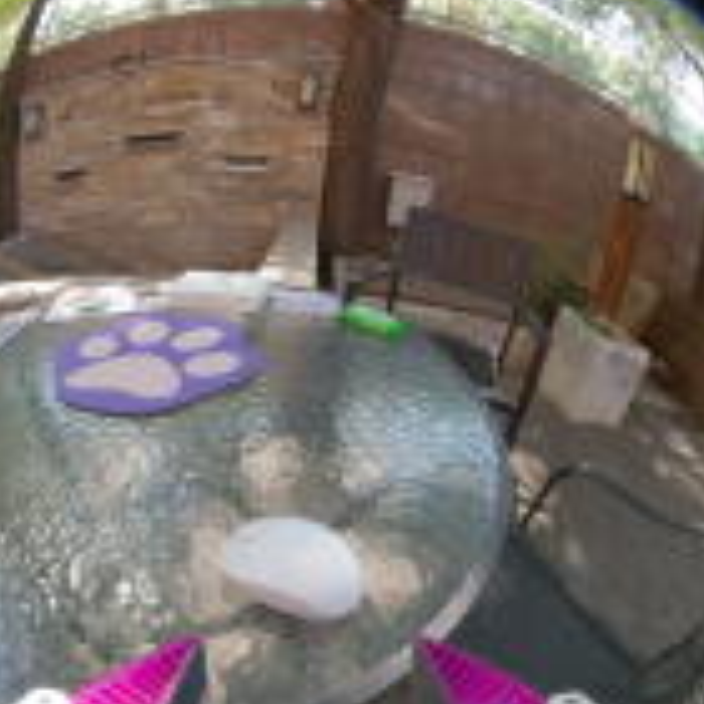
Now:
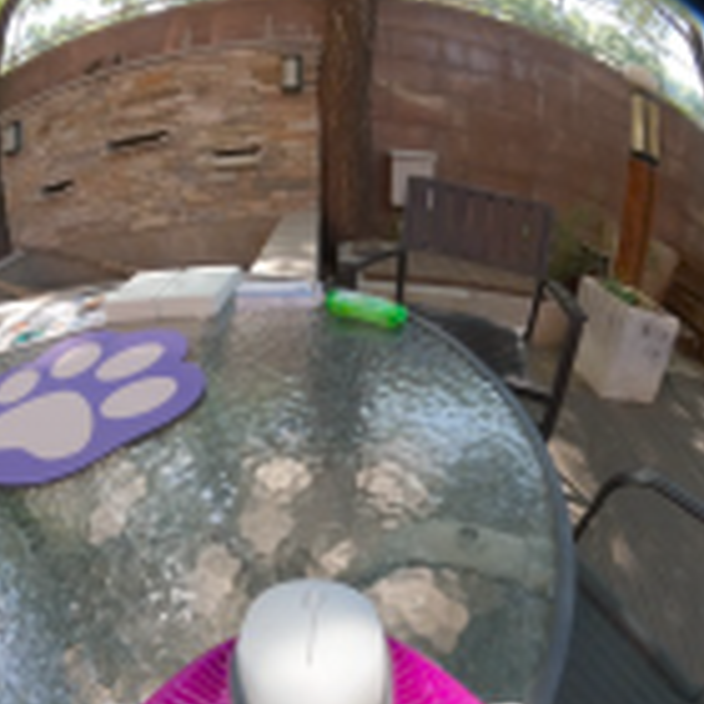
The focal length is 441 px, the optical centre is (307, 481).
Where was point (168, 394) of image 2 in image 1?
[235, 365]
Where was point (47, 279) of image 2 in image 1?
[51, 263]
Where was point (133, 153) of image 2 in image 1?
[148, 150]
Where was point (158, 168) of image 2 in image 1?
[170, 167]
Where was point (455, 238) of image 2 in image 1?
[444, 265]
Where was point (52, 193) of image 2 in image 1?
[65, 180]
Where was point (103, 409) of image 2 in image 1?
[185, 370]
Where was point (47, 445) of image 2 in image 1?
[143, 388]
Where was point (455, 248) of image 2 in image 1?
[443, 274]
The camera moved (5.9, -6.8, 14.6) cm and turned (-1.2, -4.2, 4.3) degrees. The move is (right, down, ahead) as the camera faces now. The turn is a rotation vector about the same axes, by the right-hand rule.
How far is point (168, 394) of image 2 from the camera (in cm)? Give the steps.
Match in image 1: (235, 365)
Lens distortion: small
With the camera's turn undone = (235, 365) rotated by (1.2, 4.2, -4.3) degrees = (259, 361)
Disparity in x = 259 - 168 = 91 px
Pixels from centre = 259 - 307 = -48 px
Depth = (focal length * move right - pixels from centre * move ahead) / disparity = (441 * 5.9 - (-48) * 14.6) / 91 = (2601.9 - (-700.8)) / 91 = 3302.7 / 91 = 36.3 cm
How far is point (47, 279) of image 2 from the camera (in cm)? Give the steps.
Match in image 1: (51, 263)
Lens distortion: too large to triangulate
Depth by eye ≈ 290.4 cm
